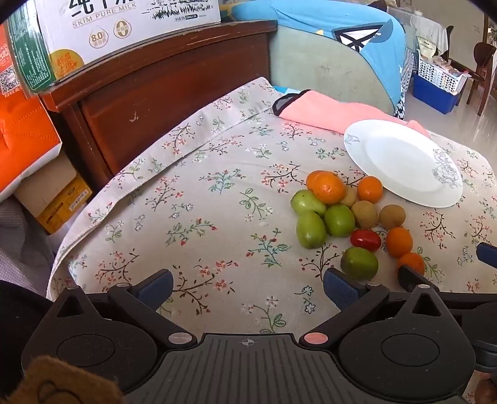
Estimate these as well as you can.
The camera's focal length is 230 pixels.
Okay, so there's the white plate near [411, 166]. Is the orange near [397, 240] closer to the camera than that, or farther?
Closer.
Moving the green fruit near [311, 230] so it sits at the pink cloth near [313, 108]: farther from the camera, or closer to the camera?
Farther.
Does the width of the green fruit near [311, 230] exceed 60 mm?
No.
From the camera's view, to reach the pink cloth near [313, 108], which way must the orange near [397, 240] travel horizontally?
Left.
As seen in the frame, should the pink cloth near [313, 108] be carried up or down to reach the orange near [397, 240]?
Down.
